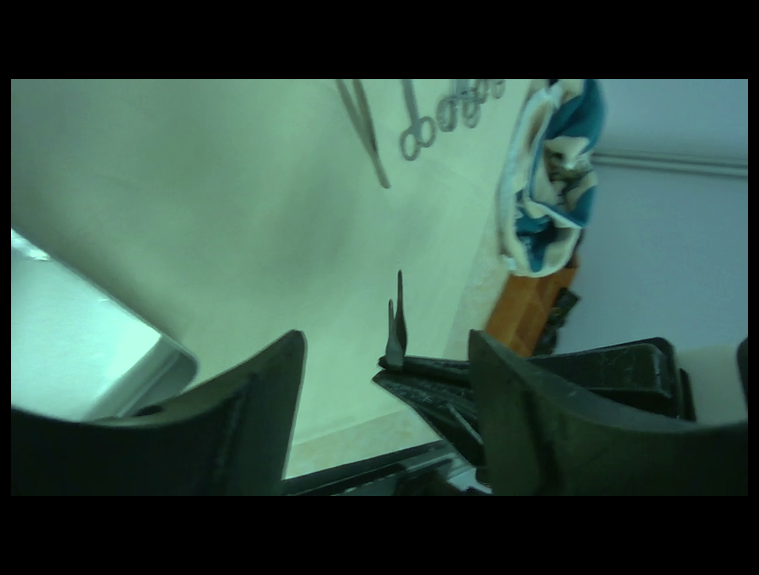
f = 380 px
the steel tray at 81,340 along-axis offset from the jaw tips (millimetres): 24
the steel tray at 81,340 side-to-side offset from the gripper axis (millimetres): left by 162
